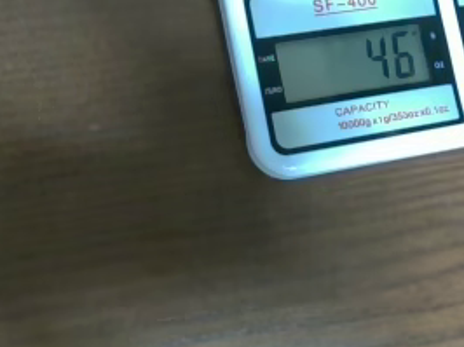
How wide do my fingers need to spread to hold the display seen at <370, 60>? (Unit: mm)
20 millimeters.

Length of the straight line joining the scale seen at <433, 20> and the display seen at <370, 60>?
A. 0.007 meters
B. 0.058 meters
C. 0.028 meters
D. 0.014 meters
C

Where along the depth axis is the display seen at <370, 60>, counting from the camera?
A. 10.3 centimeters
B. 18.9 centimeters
B

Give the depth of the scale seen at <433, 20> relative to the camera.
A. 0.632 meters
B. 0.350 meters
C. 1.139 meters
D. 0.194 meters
D

